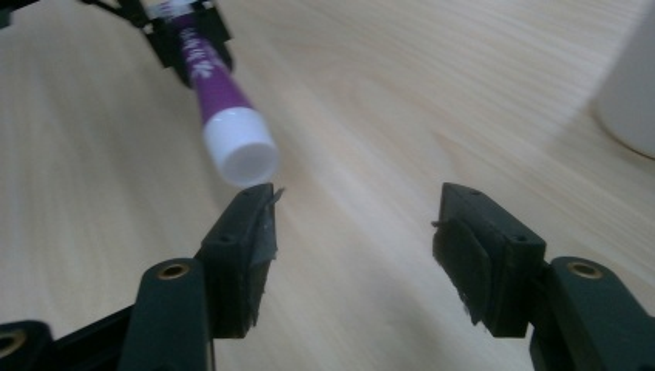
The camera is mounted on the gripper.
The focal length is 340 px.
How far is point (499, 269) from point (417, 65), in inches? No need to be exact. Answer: 7 inches
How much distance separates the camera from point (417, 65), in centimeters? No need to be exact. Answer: 22 centimeters
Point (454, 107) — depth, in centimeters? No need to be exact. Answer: 20 centimeters
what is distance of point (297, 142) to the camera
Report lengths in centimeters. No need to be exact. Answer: 20 centimeters
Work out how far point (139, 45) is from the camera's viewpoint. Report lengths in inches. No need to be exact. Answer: 12 inches
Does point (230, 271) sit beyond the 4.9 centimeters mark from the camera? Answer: yes
